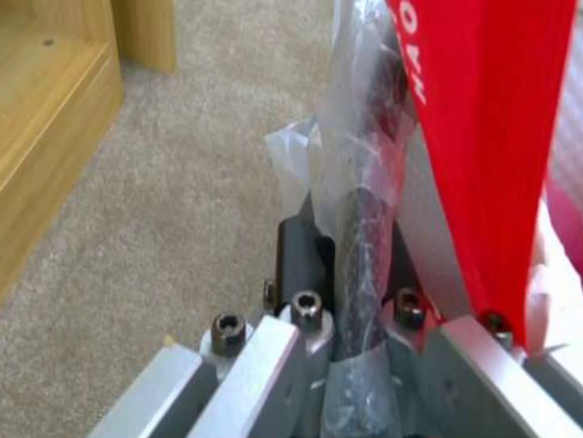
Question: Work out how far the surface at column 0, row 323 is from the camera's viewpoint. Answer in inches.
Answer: 15.5 in.

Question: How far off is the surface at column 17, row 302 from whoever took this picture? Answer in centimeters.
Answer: I'd say 40.7 cm.

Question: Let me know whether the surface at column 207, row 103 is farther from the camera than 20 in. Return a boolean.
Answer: True

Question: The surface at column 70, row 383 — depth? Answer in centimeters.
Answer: Roughly 37.7 cm.

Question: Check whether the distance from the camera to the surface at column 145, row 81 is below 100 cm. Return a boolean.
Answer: True

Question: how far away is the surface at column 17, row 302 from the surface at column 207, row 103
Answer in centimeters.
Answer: About 32.7 cm.

